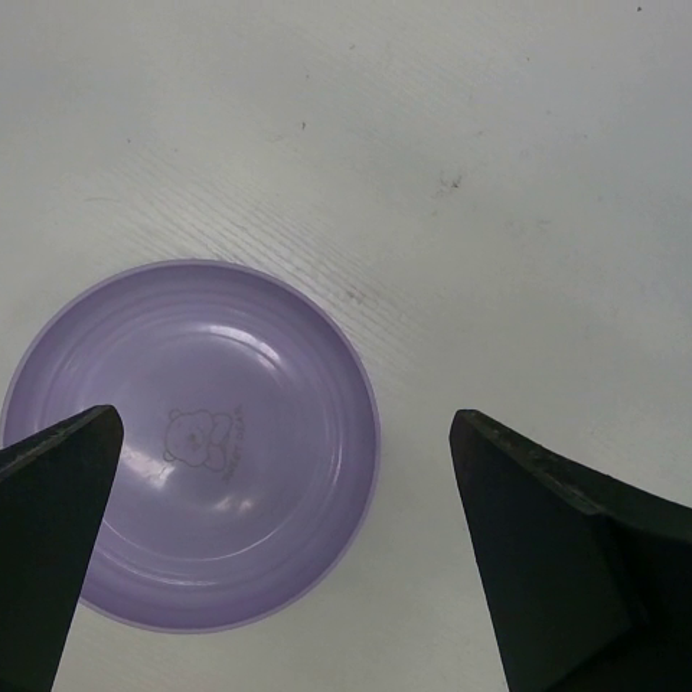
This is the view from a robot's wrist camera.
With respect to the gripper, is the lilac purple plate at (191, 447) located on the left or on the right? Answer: left
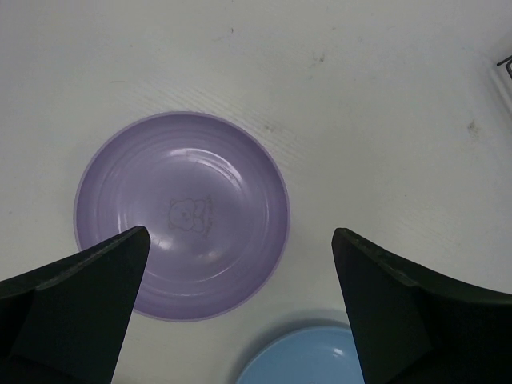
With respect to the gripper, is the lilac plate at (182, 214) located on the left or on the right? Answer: left
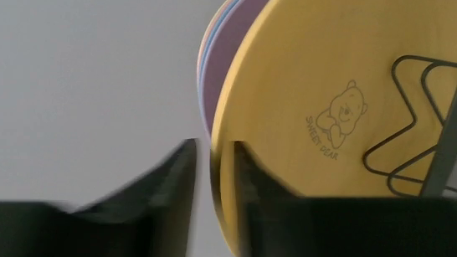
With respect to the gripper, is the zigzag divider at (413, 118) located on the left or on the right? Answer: right
